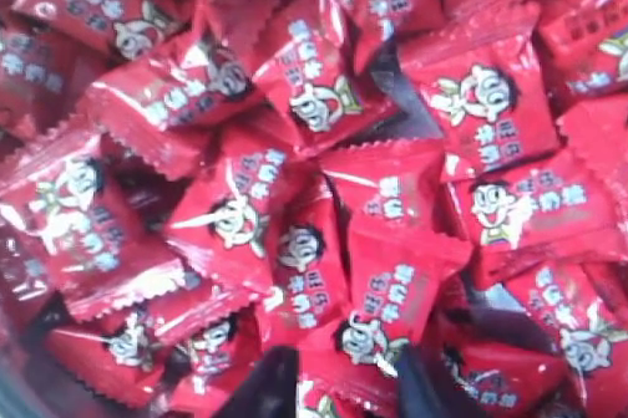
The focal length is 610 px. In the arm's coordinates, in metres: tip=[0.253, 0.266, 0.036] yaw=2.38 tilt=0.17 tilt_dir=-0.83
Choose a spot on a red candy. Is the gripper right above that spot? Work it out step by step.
Red candy: pixel (474, 71)
Where the gripper would land: (362, 341)
Error right in the image: about 0.020 m
Error up in the image: about 0.058 m
Image right, in the arm's axes = (cos(yaw), sin(yaw)) = (cos(2.38), sin(2.38)) = (-0.724, 0.690)
Image up, in the arm's axes = (-sin(yaw), cos(yaw)) = (-0.690, -0.724)
Move = error right * image right + error up * image up = 0.020 * (-0.724, 0.690) + 0.058 * (-0.690, -0.724) = (-0.054, -0.028) m
Goal = tip + move = (0.253, 0.266) + (-0.054, -0.028) = (0.199, 0.238) m
Distance to move = sqrt((-0.054)^2 + (-0.028)^2) = 0.061 m
Lined up (within 0.02 m)? 0.061 >= 0.02, so no
